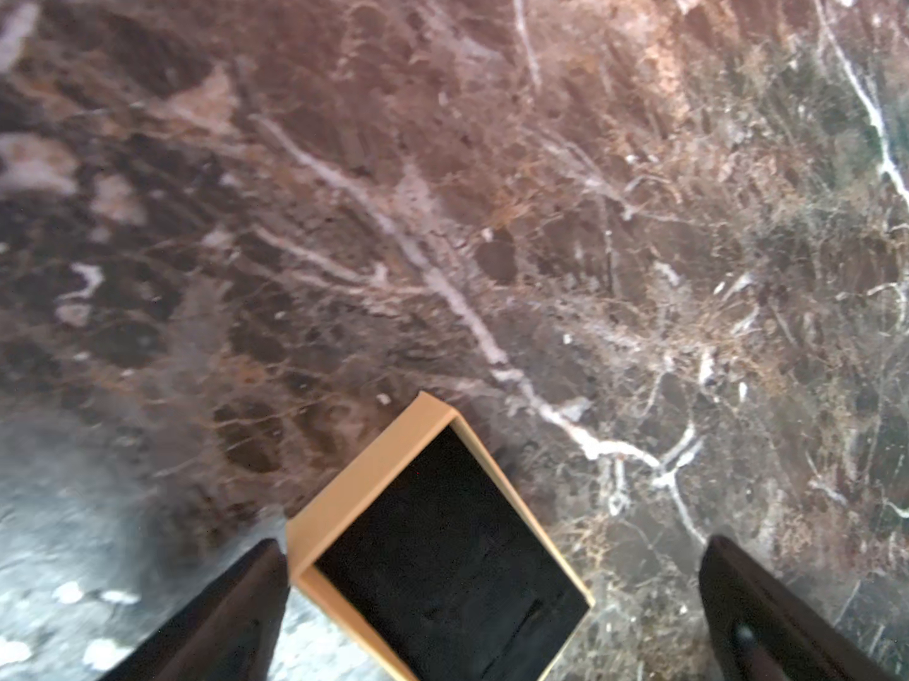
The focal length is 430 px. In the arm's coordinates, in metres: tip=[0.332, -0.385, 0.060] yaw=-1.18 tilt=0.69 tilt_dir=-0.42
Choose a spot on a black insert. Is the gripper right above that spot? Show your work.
Black insert: at (447, 573)
Where the gripper would land: (450, 521)
Gap right in the picture ≈ -0.001 m
Gap up in the picture ≈ -0.013 m
Picture right, in the arm's axes = (cos(yaw), sin(yaw)) = (cos(-1.18), sin(-1.18)) = (0.381, -0.925)
Picture up, in the arm's axes = (-sin(yaw), cos(yaw)) = (0.925, 0.381)
Move = gap right × picture right + gap up × picture up = -0.001 × (0.381, -0.925) + (-0.013) × (0.925, 0.381) = (-0.012, -0.004) m
Target = tip + move = (0.332, -0.385) + (-0.012, -0.004) = (0.320, -0.389) m
Distance to move = √((-0.012)² + (-0.004)²) = 0.013 m
Lined up (within 0.02 m)? 0.013 < 0.02, so yes
